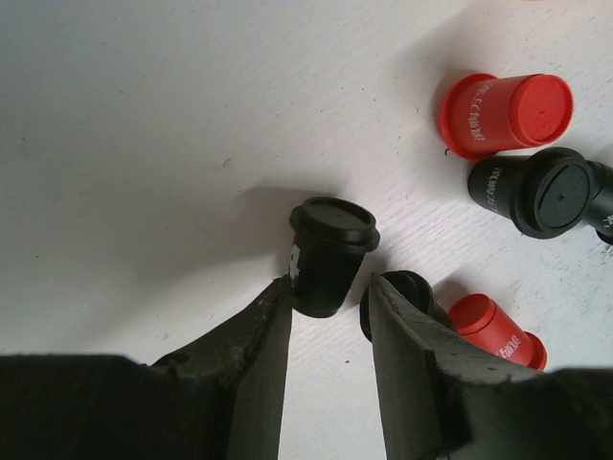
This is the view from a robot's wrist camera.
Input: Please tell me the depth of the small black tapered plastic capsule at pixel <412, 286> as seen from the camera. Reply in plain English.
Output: The distance between the camera and the small black tapered plastic capsule at pixel <412, 286> comes out to 159mm.
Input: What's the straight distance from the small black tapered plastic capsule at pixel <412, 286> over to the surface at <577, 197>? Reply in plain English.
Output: The distance from the small black tapered plastic capsule at pixel <412, 286> to the surface at <577, 197> is 72mm.
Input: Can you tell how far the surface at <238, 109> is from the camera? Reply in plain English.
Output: The camera is separated from the surface at <238, 109> by 145mm.
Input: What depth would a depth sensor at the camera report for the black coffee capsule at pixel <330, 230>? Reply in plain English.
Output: The image puts the black coffee capsule at pixel <330, 230> at a depth of 133mm.
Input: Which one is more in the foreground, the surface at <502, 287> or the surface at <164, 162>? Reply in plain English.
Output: Depth-wise, of the surface at <502, 287> and the surface at <164, 162>, the nearer is the surface at <164, 162>.
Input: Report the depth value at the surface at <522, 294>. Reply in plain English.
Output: The surface at <522, 294> has a depth from the camera of 203mm.
